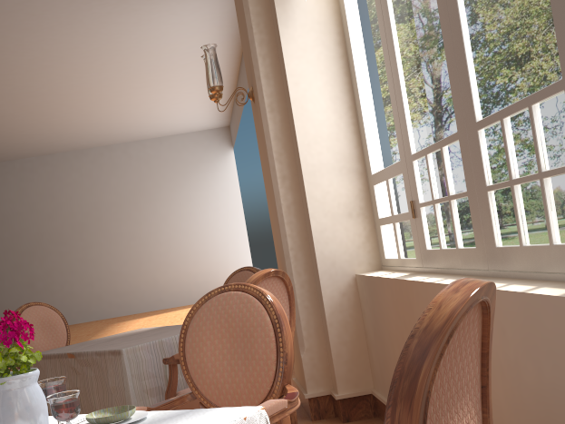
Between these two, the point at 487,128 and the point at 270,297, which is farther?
the point at 487,128

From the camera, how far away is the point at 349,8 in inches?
170

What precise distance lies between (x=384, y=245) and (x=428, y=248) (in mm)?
832

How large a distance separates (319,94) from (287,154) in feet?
1.28

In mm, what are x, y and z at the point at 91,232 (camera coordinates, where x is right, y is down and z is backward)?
(-4479, 485, -18652)

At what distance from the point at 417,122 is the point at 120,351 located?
164 cm

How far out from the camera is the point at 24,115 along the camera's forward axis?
14.1 meters

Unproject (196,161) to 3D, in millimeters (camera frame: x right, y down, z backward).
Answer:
(-2032, -1189, -18980)

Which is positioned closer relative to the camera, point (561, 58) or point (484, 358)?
point (484, 358)

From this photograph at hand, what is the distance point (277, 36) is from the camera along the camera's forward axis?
4585 mm

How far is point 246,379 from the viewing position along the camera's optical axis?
2338mm

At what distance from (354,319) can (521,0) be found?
2468 mm

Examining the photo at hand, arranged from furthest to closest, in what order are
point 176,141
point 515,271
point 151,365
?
point 176,141 → point 151,365 → point 515,271

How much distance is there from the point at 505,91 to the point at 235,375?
1.16m

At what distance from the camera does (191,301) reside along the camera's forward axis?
18.8 metres

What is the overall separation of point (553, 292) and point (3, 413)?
51.1 inches

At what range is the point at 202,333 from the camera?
7.94 ft

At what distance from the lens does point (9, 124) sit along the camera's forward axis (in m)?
14.6

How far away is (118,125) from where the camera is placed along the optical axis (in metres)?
16.6

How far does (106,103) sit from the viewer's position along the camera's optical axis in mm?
14282

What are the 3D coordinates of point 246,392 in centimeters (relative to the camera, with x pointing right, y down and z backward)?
(-11, 53, -234)

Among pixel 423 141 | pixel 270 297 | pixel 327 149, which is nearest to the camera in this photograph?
pixel 270 297

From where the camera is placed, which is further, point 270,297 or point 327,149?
point 327,149
